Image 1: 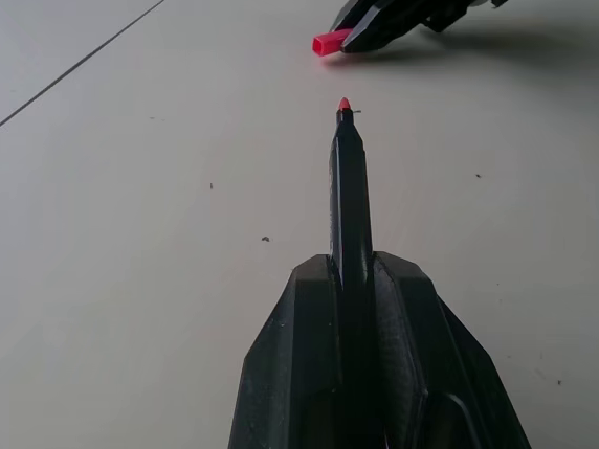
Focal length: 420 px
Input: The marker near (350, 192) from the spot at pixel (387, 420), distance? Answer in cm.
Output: Approximately 4.9 cm.
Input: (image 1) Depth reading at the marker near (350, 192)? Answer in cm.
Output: I'd estimate 9.6 cm.
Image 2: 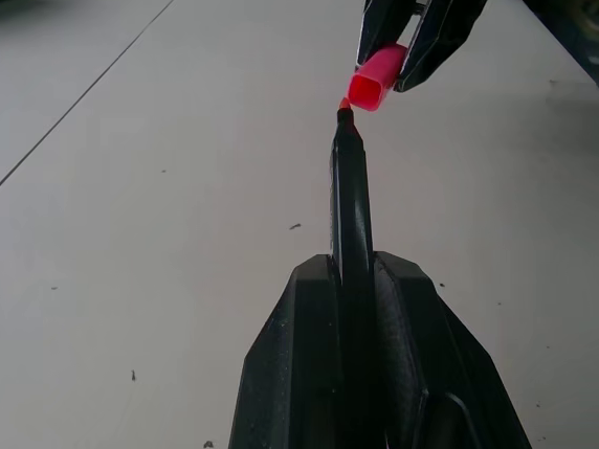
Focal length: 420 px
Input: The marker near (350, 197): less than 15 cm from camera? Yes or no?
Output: Yes.
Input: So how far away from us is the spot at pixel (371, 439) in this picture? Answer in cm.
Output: It's roughly 6.8 cm from the lens.
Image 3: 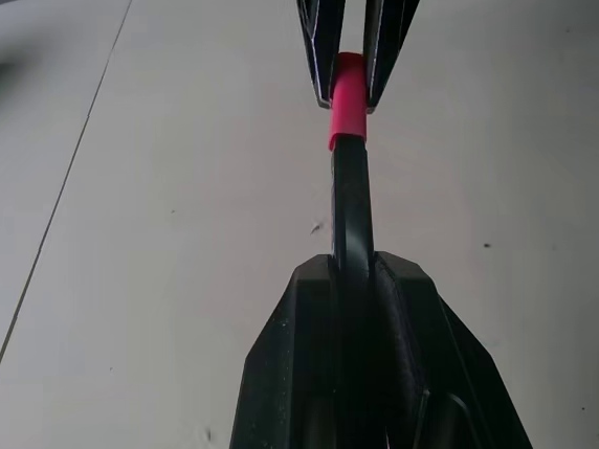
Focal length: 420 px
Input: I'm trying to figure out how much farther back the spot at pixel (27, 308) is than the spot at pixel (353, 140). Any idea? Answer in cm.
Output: My estimate is 10.5 cm.
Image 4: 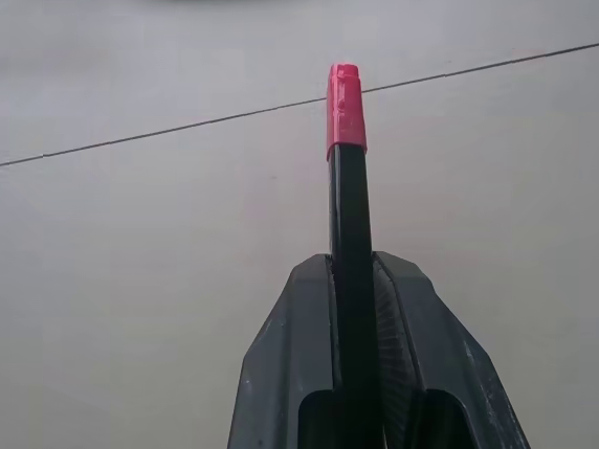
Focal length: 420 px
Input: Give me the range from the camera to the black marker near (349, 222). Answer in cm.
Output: I'd say 9.1 cm.
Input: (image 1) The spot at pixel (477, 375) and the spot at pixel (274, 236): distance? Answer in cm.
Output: ~11.8 cm
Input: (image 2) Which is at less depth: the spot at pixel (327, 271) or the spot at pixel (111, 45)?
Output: That's the spot at pixel (327, 271).
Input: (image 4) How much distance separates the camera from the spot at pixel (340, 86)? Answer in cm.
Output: 11.5 cm, roughly.
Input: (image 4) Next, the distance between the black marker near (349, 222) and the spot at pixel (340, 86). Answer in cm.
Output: Around 4.5 cm.
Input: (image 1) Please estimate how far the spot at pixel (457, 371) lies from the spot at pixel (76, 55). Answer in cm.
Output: I'd say 27.6 cm.
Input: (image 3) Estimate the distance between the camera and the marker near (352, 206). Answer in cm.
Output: 9.5 cm or so.
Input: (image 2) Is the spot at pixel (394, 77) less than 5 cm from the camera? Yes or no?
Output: No.
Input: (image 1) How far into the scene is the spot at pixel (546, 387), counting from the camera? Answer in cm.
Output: That's 13.4 cm.
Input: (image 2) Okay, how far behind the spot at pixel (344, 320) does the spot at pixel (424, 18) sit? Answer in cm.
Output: 4.5 cm.
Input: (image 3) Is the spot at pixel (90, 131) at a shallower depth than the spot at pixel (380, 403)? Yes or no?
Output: No.
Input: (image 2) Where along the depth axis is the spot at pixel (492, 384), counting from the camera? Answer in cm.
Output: Somewhere near 5.9 cm.
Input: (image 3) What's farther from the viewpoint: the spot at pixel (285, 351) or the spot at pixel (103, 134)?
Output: That would be the spot at pixel (103, 134).
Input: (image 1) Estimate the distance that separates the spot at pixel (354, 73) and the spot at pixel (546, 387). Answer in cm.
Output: Close to 19.8 cm.
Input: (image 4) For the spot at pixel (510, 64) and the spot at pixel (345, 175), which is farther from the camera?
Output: The spot at pixel (510, 64) lies farther out.
